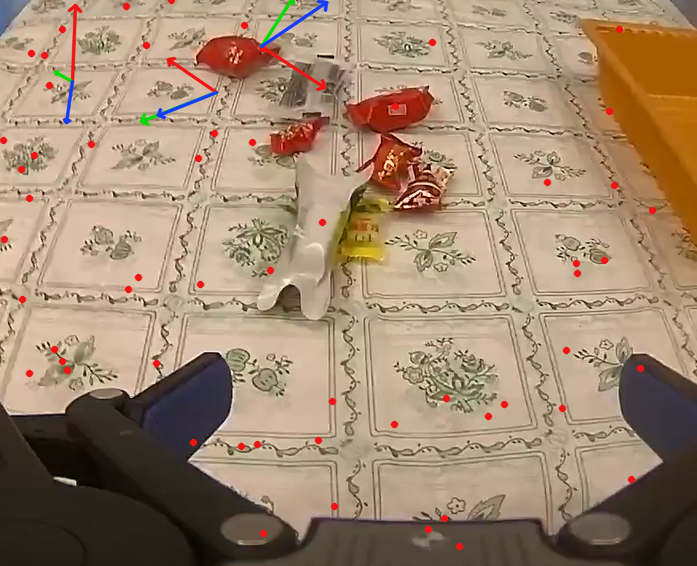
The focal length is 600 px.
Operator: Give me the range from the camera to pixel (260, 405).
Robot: About 29.1cm.
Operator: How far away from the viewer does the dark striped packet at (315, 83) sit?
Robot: About 44.0cm.
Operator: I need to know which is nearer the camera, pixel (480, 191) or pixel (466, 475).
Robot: Pixel (466, 475).
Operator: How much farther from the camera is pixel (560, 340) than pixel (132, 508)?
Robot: About 25.3cm.
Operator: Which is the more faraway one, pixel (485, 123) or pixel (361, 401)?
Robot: Pixel (485, 123).
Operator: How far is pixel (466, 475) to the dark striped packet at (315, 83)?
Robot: About 30.9cm.
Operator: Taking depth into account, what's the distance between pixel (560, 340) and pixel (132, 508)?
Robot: About 29.1cm.
